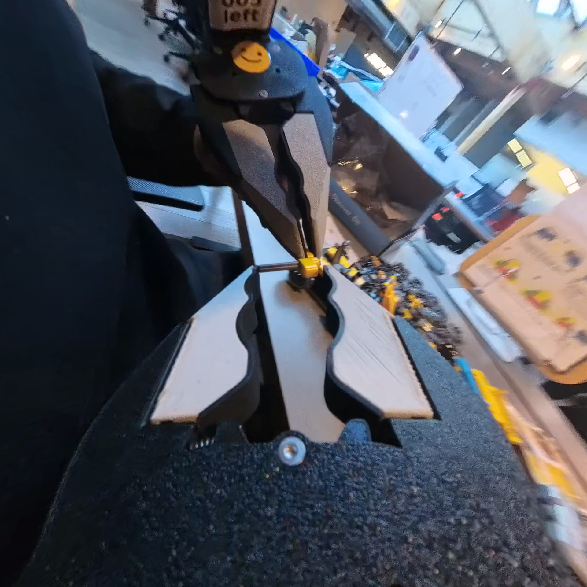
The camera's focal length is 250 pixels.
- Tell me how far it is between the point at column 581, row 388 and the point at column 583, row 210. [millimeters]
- About 1352 mm
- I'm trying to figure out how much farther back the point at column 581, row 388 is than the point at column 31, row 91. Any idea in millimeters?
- About 1201 mm
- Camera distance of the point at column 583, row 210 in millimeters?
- About 547 mm
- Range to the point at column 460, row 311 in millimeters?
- About 647 mm
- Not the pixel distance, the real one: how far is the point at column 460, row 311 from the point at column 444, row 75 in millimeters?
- About 3361 mm
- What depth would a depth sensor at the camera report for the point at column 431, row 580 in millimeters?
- About 37 mm
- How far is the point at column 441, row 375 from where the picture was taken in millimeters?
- About 73 mm
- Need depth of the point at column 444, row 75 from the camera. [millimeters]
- About 2662 mm
